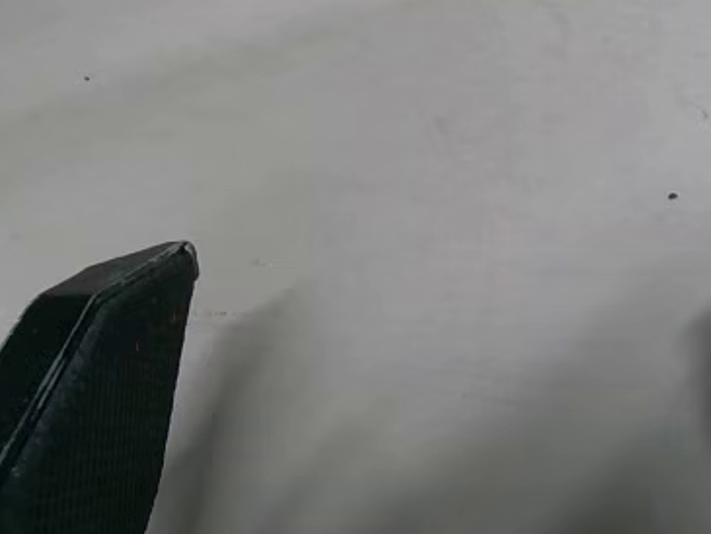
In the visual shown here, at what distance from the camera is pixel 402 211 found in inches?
5.51

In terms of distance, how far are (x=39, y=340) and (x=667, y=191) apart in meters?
0.110

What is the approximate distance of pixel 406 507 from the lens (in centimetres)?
10.4

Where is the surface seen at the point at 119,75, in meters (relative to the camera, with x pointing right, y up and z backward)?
(-0.055, 0.045, -0.178)

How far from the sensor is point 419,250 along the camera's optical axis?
0.134 m

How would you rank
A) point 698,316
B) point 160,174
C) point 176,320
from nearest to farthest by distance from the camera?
point 176,320
point 698,316
point 160,174

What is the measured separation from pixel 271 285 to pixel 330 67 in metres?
0.065

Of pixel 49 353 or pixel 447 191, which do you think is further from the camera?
pixel 447 191

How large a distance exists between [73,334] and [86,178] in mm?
88

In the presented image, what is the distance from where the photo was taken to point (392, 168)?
148 millimetres

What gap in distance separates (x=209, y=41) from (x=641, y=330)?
0.405ft

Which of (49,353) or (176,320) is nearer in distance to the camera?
(49,353)

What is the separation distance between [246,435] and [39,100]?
10.3 centimetres

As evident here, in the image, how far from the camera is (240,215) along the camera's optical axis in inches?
5.61

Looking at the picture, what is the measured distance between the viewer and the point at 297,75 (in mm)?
173

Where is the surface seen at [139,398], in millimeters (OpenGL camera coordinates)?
(-23, -14, -83)

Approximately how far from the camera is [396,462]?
0.357 feet

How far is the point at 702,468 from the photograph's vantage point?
0.339ft

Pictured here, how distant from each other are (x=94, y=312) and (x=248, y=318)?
0.170ft

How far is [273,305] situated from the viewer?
5.06 inches

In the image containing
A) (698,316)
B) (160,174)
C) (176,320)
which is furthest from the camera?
(160,174)

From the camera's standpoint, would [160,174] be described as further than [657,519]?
Yes

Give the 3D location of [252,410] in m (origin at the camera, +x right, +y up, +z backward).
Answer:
(-0.015, -0.021, -0.116)
